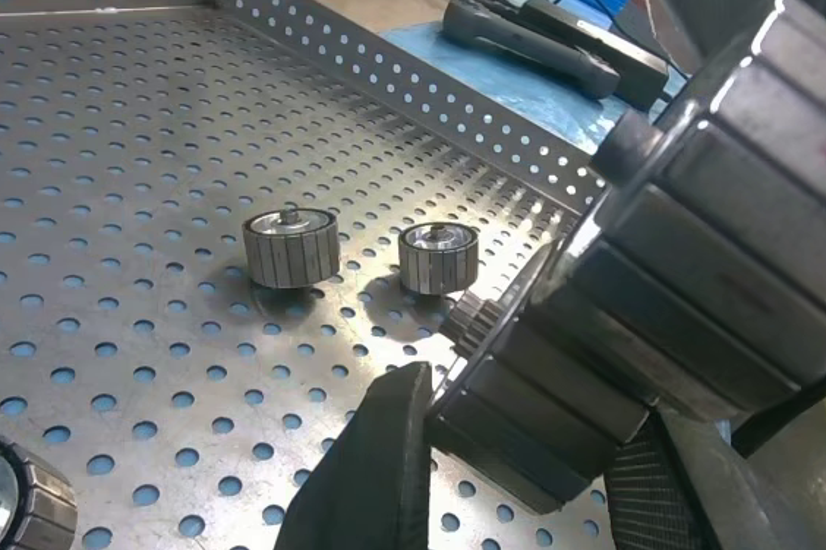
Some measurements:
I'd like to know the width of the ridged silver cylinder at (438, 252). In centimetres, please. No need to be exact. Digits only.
3
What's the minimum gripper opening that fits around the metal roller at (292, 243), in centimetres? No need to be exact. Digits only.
3
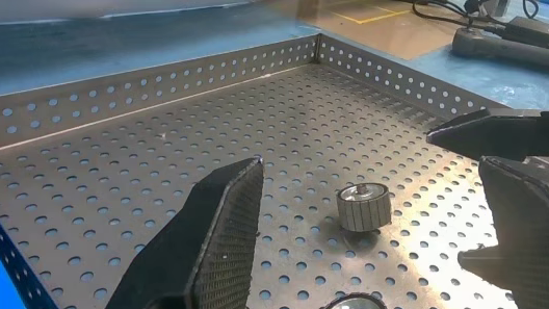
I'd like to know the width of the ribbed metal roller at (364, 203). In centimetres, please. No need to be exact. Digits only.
3
